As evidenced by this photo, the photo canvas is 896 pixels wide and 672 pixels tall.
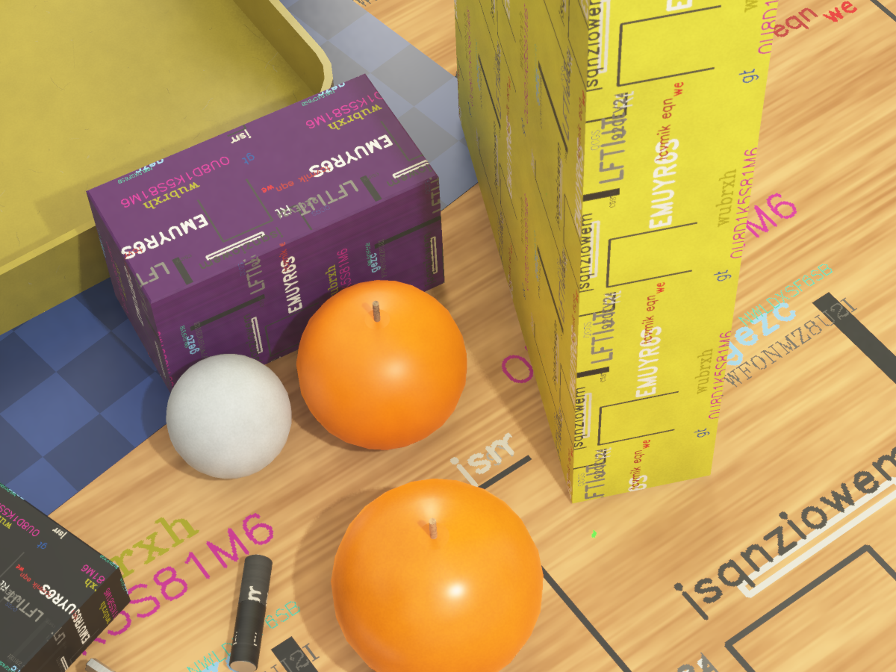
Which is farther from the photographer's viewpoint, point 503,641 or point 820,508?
point 820,508

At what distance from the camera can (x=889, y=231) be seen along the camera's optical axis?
84.5cm

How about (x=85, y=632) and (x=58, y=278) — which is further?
(x=58, y=278)

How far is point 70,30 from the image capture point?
0.92 meters

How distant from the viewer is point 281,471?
30.96 inches

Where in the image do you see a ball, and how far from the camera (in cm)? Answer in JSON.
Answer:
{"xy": [228, 416], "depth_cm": 74.9}

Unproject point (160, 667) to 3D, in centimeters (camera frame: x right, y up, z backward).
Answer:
(-10.6, -12.2, -73.9)

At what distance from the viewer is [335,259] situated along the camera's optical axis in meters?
0.79

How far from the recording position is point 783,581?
75.2 cm

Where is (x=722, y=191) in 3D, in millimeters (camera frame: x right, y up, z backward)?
(86, 45, -633)

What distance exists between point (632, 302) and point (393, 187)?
14.1cm

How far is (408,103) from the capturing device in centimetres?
89.4

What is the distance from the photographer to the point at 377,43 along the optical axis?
0.92 m

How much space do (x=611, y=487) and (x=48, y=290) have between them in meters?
0.25

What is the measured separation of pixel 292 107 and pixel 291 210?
0.174 ft

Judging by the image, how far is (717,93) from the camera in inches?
23.38

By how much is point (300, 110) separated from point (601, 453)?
0.18 metres
